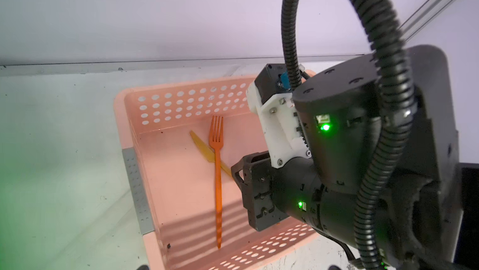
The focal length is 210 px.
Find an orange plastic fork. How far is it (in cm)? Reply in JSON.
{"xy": [216, 133], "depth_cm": 32.8}
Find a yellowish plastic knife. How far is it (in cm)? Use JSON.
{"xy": [207, 151], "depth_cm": 31.8}
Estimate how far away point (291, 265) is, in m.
0.31
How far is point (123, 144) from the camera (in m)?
0.21
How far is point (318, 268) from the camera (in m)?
0.32
